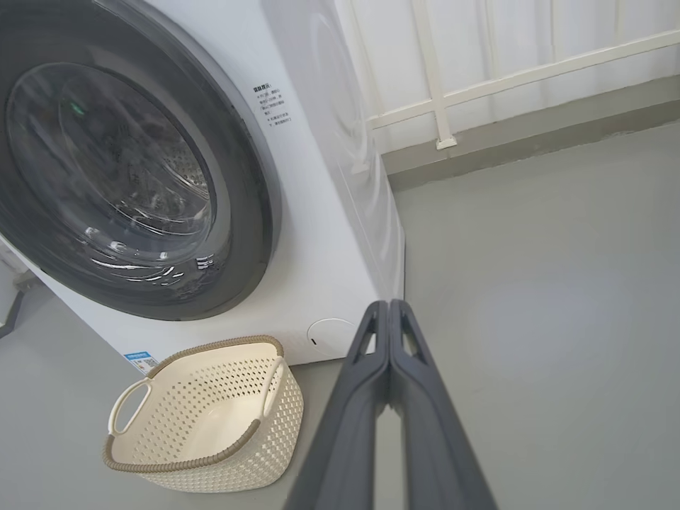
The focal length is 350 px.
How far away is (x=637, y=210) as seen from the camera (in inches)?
25.79

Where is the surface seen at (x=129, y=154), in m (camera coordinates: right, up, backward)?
(-0.286, 0.137, -0.493)

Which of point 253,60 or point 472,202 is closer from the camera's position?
point 253,60

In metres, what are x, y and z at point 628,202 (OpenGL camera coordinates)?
(0.638, 0.116, -0.687)

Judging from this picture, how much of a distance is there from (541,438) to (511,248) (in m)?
0.427

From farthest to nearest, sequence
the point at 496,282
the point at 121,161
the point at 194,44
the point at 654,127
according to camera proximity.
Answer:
the point at 654,127
the point at 496,282
the point at 121,161
the point at 194,44

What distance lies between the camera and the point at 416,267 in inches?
31.54

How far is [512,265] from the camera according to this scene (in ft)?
2.224

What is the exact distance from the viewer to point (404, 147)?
1141mm

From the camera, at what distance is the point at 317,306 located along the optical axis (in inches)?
22.69

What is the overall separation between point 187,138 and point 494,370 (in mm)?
526

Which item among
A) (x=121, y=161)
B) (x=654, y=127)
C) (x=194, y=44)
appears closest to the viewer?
(x=194, y=44)

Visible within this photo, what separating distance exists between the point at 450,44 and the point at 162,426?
3.833ft

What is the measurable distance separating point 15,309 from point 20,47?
4.725ft

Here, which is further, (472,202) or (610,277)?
(472,202)

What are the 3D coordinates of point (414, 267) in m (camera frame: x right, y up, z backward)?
(0.179, -0.030, -0.805)

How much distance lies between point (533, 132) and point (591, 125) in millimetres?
166

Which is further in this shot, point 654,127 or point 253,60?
point 654,127

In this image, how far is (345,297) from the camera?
0.557 m

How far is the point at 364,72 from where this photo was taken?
102.1 centimetres

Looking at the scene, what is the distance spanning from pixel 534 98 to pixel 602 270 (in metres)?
0.732

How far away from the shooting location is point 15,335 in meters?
1.325

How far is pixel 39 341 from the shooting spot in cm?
120.2
